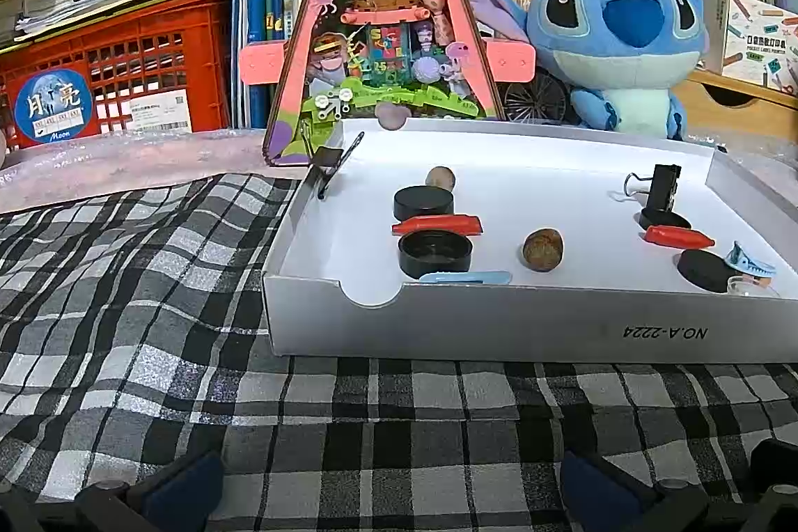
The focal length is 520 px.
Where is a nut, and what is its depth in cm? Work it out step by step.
Position in the image: (542, 251)
Edge pixels: (539, 272), (545, 228)
Span in the image = √((545 − 539)² + (272 − 228)²) = 44 px
Real span ≈ 2.1 cm
Depth = focal length × real span ÷ span in the image = 520 × 2.1 ÷ 44 = 24.8 cm
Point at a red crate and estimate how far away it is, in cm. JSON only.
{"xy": [113, 77], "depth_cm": 39.6}
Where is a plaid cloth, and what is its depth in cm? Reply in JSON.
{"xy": [49, 322], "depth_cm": 20.6}
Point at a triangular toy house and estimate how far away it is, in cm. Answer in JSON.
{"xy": [380, 22], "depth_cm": 32.5}
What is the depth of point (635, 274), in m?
0.24
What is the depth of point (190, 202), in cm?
29.3
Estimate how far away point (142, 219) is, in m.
0.29
